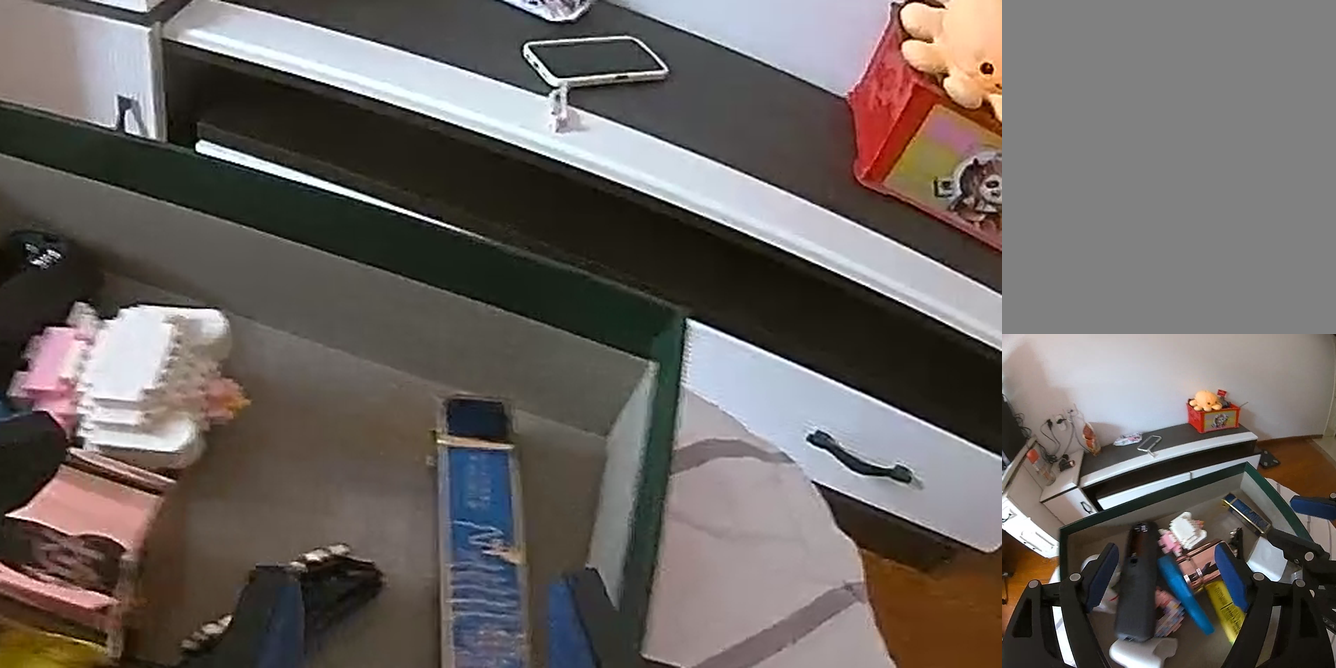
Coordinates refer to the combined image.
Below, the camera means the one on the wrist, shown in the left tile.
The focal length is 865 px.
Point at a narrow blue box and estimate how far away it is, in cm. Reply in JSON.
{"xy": [485, 553], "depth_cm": 19.7}
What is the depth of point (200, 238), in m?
0.225
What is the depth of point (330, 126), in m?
0.942
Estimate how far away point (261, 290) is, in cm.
23.4
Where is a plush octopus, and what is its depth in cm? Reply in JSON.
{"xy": [986, 42], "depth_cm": 72.3}
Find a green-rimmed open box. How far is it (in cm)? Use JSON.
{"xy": [297, 217], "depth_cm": 21.1}
